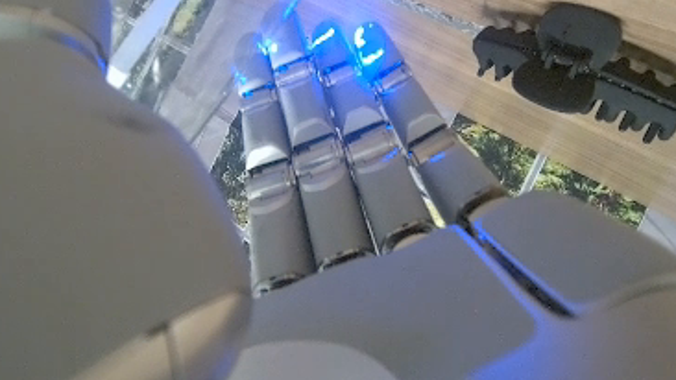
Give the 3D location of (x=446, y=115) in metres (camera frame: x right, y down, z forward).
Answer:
(0.143, -0.092, 0.545)

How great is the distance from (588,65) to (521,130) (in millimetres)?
259

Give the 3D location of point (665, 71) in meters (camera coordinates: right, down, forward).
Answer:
(0.162, -0.055, 0.204)

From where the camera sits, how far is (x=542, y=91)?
0.205 metres

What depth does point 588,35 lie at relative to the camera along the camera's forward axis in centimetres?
19.1

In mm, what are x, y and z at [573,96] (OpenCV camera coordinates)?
(113, -42, 198)

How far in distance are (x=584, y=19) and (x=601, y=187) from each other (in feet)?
1.098

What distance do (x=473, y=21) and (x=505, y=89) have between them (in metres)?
0.104

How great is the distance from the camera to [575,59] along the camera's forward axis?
19.7 cm

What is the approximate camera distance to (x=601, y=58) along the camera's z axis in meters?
0.192

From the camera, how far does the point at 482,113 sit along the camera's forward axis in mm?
472

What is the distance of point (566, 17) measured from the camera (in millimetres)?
195

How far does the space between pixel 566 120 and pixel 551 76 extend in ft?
0.541

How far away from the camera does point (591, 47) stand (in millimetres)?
192

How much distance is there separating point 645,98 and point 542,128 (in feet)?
0.691

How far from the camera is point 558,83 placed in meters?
0.202

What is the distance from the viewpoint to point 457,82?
0.413 meters
